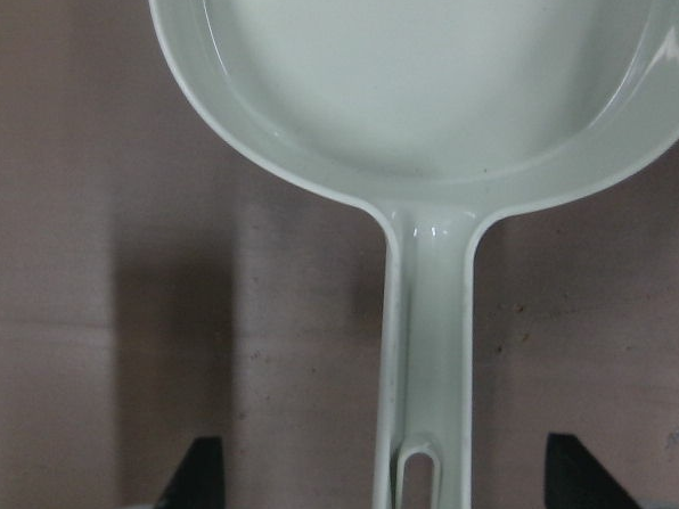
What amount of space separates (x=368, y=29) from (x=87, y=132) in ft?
0.45

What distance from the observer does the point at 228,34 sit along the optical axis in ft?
0.79

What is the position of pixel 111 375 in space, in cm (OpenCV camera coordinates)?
(-11.1, 5.9, 25.8)

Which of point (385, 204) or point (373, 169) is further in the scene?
point (373, 169)

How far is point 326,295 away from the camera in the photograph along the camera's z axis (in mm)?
252

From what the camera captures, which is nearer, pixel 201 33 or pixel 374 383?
pixel 201 33

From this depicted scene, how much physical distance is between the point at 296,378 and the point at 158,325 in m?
0.07

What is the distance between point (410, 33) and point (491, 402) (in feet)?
0.58

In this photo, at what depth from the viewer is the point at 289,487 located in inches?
10.27

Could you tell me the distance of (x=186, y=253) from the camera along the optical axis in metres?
0.25

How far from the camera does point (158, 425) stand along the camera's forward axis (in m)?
0.26

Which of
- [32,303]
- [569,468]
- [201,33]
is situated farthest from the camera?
[32,303]

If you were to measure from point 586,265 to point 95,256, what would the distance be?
9.15 inches

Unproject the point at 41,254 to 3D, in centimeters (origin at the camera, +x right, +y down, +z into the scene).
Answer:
(-14.2, 0.0, 25.3)

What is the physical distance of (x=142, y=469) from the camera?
261 millimetres

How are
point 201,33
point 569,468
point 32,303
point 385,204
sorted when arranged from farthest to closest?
1. point 32,303
2. point 201,33
3. point 385,204
4. point 569,468

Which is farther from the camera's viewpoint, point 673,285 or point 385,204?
point 673,285

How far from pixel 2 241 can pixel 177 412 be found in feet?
0.38

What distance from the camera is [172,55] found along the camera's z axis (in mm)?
193

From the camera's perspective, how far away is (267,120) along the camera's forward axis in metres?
0.24

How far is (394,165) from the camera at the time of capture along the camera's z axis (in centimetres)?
24.4

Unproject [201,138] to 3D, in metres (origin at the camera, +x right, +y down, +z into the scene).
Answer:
(-0.064, -0.054, 0.247)
